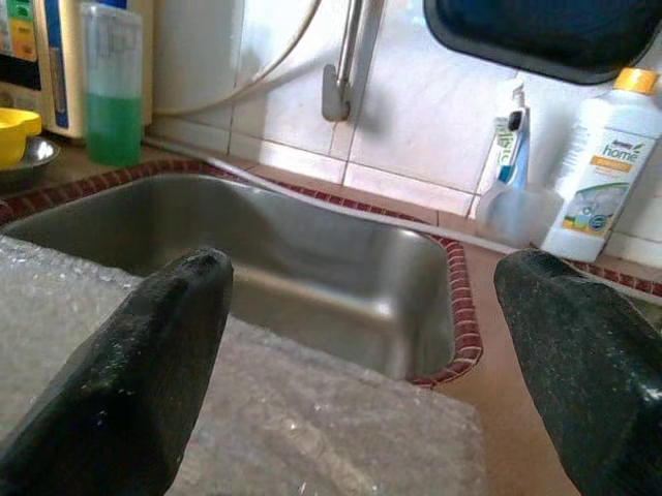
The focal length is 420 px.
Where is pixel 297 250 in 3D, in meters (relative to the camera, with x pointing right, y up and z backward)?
(-0.047, -0.012, -0.592)

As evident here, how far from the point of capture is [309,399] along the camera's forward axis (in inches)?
8.05

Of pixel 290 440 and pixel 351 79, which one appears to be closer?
pixel 290 440

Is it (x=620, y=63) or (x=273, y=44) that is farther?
(x=273, y=44)

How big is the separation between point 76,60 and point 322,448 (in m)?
0.502

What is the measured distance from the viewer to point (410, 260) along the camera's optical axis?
0.533 metres

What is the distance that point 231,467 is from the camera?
0.163 metres

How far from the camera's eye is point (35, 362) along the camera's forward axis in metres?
0.189

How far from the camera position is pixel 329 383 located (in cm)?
21.7

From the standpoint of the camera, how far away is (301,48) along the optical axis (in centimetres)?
58.2

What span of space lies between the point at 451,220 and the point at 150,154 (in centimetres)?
42.7

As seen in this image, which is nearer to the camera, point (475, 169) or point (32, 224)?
point (32, 224)

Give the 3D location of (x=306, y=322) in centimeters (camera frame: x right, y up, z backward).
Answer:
(-3.2, -10.8, -56.0)

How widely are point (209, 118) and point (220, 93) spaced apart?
0.043 metres

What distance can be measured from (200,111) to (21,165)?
1.016ft

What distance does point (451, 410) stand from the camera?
0.725 feet

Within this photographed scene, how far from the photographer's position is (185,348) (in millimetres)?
73

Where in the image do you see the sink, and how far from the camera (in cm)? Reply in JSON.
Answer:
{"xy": [310, 269], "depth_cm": 59.7}
